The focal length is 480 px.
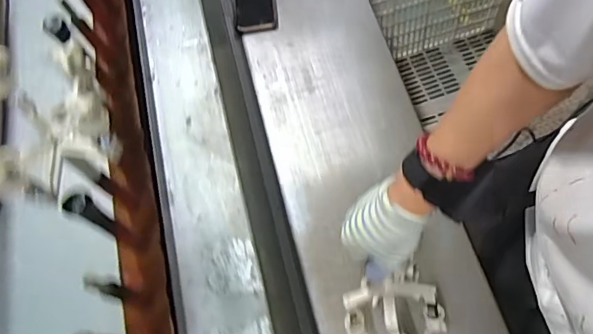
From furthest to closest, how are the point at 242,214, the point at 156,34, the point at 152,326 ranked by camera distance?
the point at 156,34 > the point at 242,214 > the point at 152,326

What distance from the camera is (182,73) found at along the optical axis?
2.118 ft

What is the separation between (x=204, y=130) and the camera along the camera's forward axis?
0.609 meters

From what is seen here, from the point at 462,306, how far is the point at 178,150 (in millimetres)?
431

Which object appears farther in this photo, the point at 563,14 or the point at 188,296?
the point at 188,296

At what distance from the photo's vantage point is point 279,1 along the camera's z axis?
2.913 ft

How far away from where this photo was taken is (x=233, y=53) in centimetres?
83.7

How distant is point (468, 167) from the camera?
16.44 inches

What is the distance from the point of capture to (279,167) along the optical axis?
2.543 feet

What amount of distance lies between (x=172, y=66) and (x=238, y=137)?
16.8 centimetres

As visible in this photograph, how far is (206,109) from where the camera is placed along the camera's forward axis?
61.7 centimetres

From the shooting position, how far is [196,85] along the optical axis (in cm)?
63.3

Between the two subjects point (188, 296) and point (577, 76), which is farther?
point (188, 296)

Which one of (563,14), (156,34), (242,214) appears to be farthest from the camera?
(156,34)

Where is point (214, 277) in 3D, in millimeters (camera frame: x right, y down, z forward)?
(-89, 121, 544)

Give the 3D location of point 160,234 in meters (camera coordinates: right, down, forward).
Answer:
(-0.150, 0.074, 0.550)

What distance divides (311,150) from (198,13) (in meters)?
0.268

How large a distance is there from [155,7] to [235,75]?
0.175 meters

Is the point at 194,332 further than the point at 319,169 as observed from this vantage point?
No

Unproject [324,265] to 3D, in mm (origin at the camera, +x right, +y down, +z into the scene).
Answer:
(42, 142, 700)

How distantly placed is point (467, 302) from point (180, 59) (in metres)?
0.514

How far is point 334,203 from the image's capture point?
72.6 cm

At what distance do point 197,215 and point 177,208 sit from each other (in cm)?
2.9
